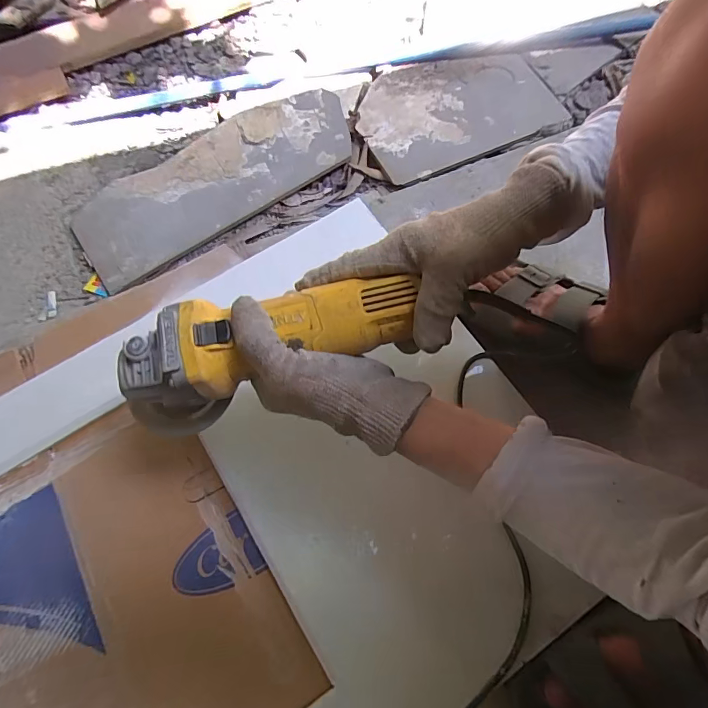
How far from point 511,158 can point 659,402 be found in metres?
0.45

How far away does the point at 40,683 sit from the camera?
42.1 cm

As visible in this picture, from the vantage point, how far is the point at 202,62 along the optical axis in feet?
2.53

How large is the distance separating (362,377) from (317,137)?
0.52 metres

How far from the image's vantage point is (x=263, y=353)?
0.28 m

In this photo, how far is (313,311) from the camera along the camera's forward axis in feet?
0.99

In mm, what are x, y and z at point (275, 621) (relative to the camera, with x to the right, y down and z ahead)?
(-82, 279, 438)

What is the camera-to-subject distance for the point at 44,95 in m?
0.72

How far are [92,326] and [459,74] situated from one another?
714 millimetres

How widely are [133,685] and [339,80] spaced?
880 millimetres

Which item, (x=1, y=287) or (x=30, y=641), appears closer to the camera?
(x=30, y=641)

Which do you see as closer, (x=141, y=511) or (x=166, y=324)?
(x=166, y=324)

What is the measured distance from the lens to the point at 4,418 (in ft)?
1.64

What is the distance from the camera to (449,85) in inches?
28.38

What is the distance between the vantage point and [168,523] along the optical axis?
468 mm

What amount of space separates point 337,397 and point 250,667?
12.92 inches

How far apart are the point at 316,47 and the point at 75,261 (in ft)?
1.91

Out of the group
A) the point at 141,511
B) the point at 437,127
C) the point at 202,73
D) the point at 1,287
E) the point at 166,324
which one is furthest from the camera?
the point at 202,73

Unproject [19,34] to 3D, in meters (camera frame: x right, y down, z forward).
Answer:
(-0.610, -0.582, 0.765)

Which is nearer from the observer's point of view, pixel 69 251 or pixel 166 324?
pixel 166 324

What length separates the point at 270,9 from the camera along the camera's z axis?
2.651 ft

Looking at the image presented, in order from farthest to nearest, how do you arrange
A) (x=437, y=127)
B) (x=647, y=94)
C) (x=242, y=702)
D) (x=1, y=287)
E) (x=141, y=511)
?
(x=437, y=127) > (x=1, y=287) > (x=141, y=511) > (x=242, y=702) > (x=647, y=94)

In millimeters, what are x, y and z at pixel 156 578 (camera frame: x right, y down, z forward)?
(-212, 241, 451)
